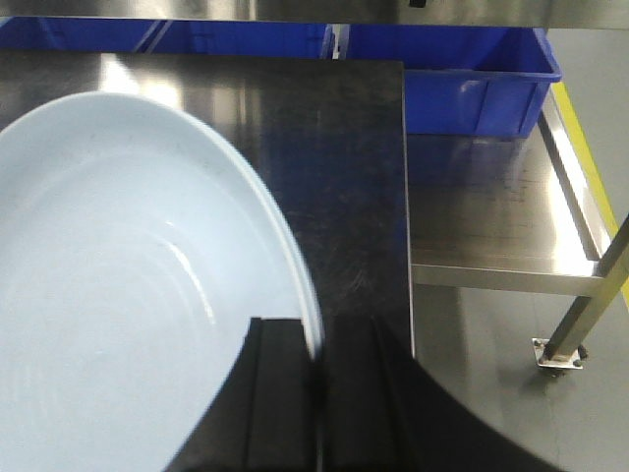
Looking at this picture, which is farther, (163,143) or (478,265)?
(478,265)

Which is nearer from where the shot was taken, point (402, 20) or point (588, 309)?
point (402, 20)

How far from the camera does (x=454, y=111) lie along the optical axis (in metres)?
1.110

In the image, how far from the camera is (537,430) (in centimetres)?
102.6

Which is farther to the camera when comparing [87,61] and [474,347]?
[474,347]

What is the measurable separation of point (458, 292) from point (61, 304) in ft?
3.951

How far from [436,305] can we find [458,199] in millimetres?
358

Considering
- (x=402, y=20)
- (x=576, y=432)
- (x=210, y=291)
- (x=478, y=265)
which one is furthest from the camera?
(x=576, y=432)

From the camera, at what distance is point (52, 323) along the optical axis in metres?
0.181

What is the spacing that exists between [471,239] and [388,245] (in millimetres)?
593

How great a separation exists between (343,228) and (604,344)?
103.1cm

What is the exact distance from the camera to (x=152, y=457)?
0.153 metres

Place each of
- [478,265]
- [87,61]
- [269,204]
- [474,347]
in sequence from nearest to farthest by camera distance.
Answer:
[269,204] < [87,61] < [478,265] < [474,347]

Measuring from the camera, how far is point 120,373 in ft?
0.549

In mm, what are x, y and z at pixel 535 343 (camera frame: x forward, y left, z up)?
(1096, -486, -275)

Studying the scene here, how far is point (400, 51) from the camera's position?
1266mm

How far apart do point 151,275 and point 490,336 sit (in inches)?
45.23

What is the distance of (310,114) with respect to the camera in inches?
20.35

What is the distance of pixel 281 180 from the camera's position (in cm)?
44.1

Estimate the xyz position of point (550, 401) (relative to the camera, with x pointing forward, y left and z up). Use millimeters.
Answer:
(1064, -505, -390)

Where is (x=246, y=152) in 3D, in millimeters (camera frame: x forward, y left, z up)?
(472, 65, 63)

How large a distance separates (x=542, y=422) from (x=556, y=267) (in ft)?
1.258

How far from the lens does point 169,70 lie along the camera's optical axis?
59.0 cm
